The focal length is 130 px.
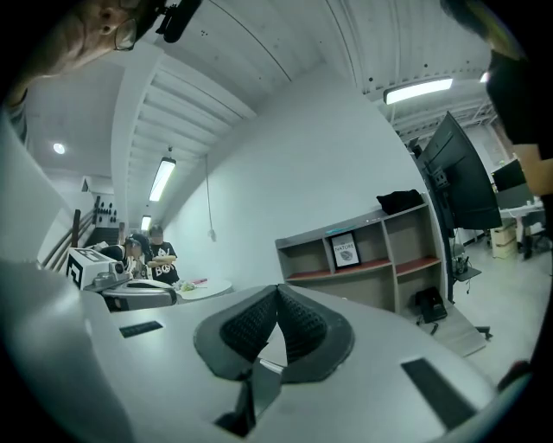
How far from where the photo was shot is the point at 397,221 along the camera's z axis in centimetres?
56.9

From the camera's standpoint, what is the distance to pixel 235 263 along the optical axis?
4.160 ft

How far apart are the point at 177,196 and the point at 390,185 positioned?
11.118ft

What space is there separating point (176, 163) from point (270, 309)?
8.185ft

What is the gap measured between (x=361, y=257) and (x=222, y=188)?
1504 millimetres

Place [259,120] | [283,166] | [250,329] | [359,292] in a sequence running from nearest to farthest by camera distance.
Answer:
[250,329] → [359,292] → [283,166] → [259,120]

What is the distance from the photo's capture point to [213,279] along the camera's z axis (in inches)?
56.88

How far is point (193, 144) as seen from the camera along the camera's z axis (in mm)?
1513

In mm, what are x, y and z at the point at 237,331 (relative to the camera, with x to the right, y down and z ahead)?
(-21, 58, 55)

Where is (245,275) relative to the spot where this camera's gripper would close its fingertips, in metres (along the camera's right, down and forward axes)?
(-0.293, 0.464, 1.070)

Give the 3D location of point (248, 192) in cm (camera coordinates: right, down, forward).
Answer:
(-27.3, -27.2, 120.1)

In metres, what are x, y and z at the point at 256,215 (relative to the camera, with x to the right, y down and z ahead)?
(-0.185, -0.055, 1.131)

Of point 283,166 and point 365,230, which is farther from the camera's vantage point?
point 283,166

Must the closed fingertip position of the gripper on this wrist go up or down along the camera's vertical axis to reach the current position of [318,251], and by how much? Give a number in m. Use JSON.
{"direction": "down", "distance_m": 0.142}

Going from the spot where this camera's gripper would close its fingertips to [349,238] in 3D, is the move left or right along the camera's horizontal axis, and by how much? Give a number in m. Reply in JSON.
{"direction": "right", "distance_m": 0.427}

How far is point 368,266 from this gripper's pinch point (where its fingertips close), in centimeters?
66.4

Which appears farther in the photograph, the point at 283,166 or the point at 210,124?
the point at 210,124

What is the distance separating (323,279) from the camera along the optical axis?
785mm

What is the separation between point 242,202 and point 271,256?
1.957 ft

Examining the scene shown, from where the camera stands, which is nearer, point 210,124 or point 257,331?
point 257,331

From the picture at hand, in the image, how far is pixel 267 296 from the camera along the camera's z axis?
0.289 feet

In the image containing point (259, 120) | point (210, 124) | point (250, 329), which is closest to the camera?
point (250, 329)

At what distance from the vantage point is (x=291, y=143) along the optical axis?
95.9 cm

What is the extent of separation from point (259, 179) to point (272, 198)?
241 millimetres

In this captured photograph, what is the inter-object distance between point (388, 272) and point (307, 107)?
1.337 metres

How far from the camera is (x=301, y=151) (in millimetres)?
910

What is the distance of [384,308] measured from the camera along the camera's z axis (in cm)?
55.5
